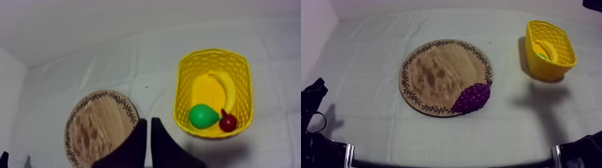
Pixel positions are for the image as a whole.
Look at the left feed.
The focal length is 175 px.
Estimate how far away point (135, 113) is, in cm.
50.7
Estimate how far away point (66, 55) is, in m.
0.778
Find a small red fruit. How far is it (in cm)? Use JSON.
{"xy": [228, 122], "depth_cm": 38.9}
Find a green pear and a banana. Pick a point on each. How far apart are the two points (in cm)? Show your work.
Green pear: pixel (202, 116), depth: about 40.0 cm
Banana: pixel (226, 91), depth: about 44.8 cm
Offset across the image: about 9.9 cm
Depth offset = 44.8 - 40.0 = 4.8 cm
Distance = sqrt(offset across the image^2 + depth offset^2) = sqrt(9.9^2 + 4.8^2) = 11.0 cm
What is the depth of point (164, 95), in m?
0.522
